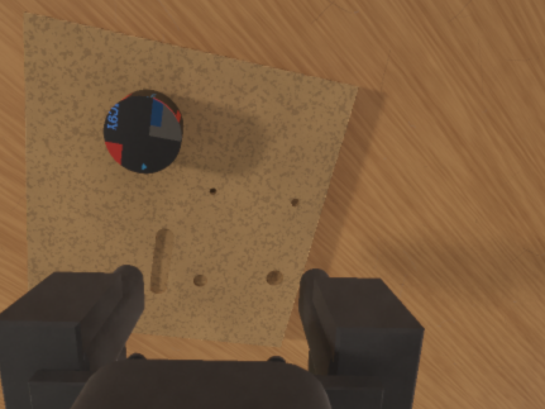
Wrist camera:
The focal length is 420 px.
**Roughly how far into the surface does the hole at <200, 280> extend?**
Approx. 0.3 cm

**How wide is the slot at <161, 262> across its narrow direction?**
Approx. 1.1 cm

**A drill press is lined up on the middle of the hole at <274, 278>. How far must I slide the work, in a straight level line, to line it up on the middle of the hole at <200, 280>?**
Approx. 4.7 cm

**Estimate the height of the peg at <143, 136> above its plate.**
Approx. 2.8 cm

